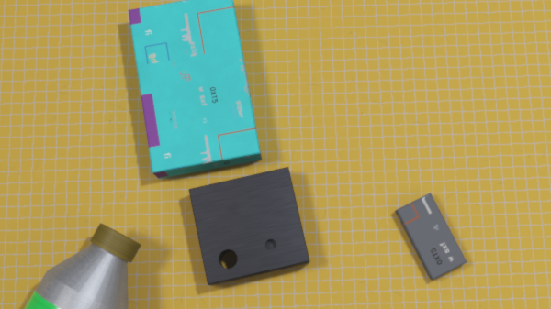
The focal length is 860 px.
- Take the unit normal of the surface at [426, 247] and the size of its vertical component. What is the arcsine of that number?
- 90 deg
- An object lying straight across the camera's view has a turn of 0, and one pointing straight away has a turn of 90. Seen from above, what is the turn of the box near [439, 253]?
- 64 deg
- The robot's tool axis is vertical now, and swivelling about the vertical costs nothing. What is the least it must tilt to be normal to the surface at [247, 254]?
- 0 deg
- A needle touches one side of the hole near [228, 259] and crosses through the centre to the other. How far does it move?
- 1.2 cm
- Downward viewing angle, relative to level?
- 80 deg
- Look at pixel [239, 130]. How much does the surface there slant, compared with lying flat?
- 0 deg
